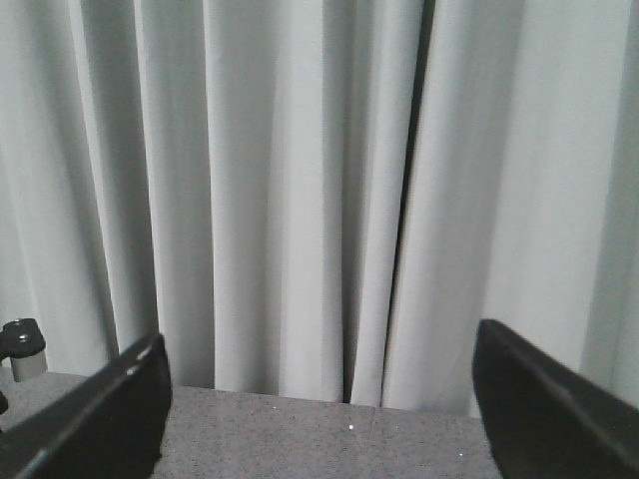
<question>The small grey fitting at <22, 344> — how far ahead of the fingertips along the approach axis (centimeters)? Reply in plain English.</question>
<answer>Moving straight along its axis, the tool tip reaches the level of the small grey fitting at <22, 344> after 22.6 centimeters.</answer>
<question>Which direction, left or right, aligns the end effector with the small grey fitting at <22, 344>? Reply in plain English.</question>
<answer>Measured against the claw, the small grey fitting at <22, 344> lies left.</answer>
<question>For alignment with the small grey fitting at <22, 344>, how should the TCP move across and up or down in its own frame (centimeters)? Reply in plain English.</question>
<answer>To center the small grey fitting at <22, 344> on the tool axis, the gripper moves 23.1 centimeters to the left and 14.7 centimeters down.</answer>
